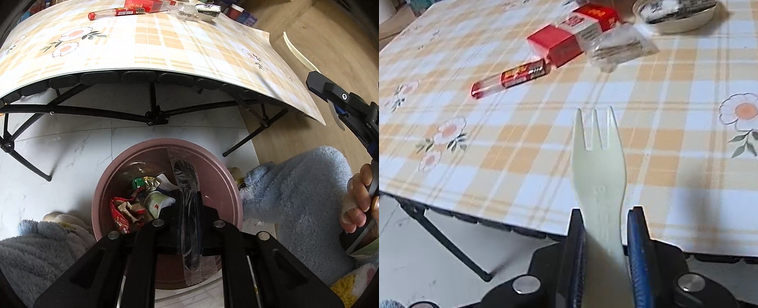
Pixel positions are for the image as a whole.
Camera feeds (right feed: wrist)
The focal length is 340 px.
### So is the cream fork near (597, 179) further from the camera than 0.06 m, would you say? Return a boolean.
True

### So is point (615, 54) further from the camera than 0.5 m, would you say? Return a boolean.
False

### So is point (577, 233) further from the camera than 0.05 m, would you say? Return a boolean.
True

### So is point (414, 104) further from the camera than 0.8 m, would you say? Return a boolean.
False

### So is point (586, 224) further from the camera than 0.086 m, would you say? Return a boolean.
True

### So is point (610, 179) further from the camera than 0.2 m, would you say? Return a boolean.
False

